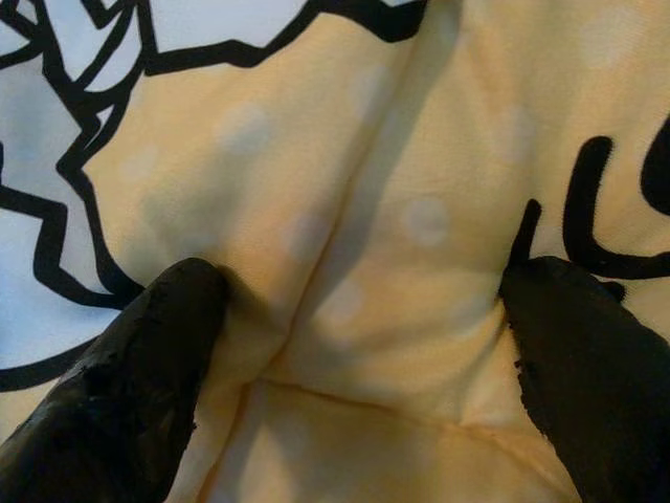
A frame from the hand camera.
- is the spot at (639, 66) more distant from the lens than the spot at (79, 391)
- Yes
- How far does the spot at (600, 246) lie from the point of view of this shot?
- 9.3 centimetres
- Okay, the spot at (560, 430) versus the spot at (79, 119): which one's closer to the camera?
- The spot at (560, 430)
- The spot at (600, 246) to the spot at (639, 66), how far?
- 3.7 centimetres
